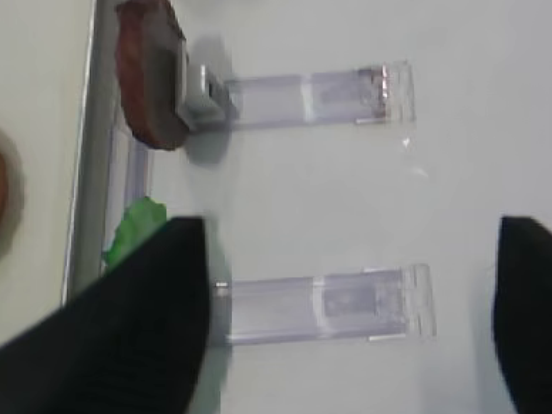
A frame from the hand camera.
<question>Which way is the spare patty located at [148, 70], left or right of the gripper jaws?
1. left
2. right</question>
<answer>1.</answer>
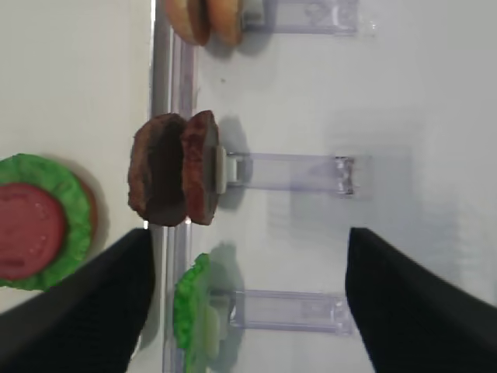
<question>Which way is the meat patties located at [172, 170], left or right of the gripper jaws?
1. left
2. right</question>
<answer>1.</answer>
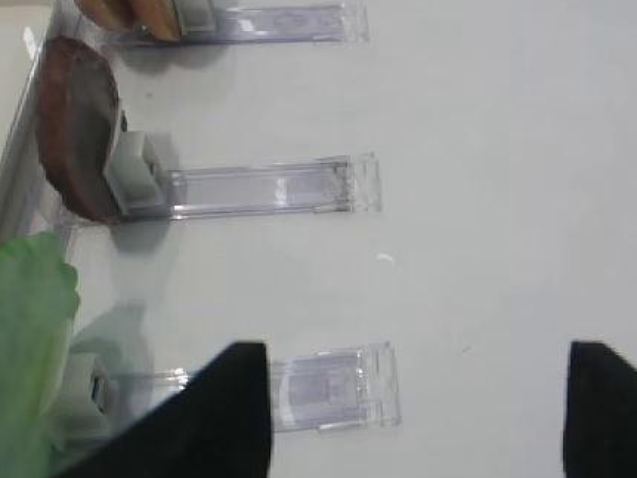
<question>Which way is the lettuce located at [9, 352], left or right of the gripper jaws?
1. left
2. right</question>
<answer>1.</answer>
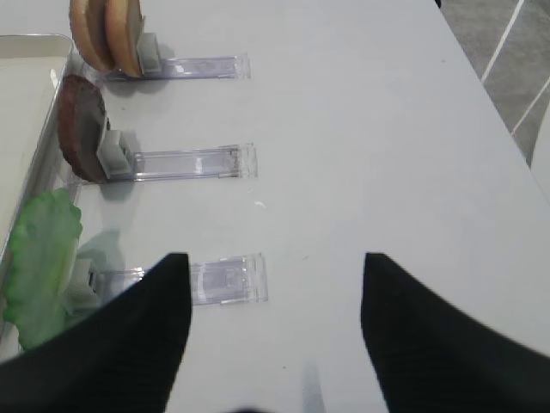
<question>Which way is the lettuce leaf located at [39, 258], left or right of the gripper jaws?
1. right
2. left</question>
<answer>2.</answer>
